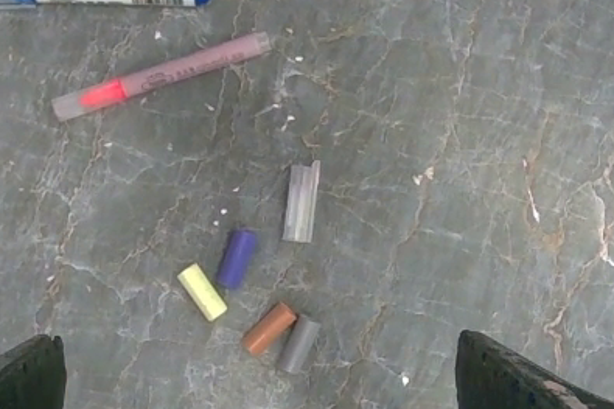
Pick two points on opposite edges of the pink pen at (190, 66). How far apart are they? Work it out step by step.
Physical size ~ 11.8 cm
Opposite edges: (55, 111), (269, 40)
Apparent size = sqrt((269 - 55)**2 + (111 - 40)**2) = 225 px
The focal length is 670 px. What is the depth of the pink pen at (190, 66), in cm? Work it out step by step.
Distance = focal length * physical size / apparent size = 670 * 11.8 / 225 = 35.1 cm
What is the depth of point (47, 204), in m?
0.37
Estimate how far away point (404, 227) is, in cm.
35.5
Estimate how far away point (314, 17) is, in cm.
35.3
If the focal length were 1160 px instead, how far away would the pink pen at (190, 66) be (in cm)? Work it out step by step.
Distance = focal length * physical size / apparent size = 1160 * 11.8 / 225 = 60.8 cm
